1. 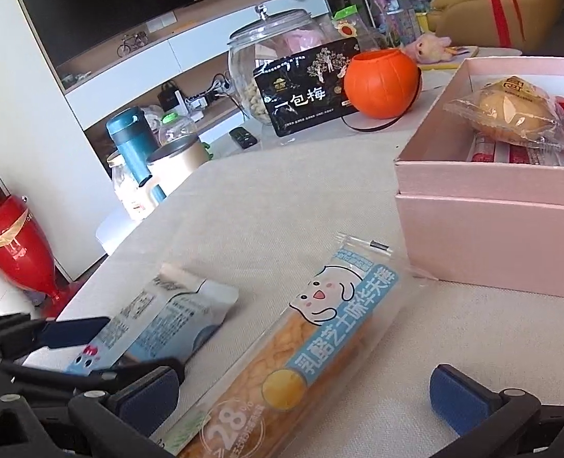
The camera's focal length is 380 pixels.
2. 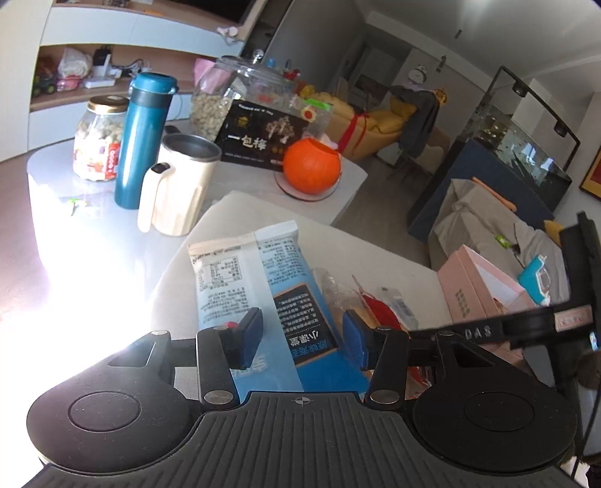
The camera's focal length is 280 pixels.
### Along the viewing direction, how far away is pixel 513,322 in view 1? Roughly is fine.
around 15cm

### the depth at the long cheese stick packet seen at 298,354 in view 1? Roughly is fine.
around 14cm

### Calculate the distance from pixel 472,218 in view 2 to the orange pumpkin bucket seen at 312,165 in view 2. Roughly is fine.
around 131cm

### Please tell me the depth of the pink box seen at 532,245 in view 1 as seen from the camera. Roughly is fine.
around 14cm

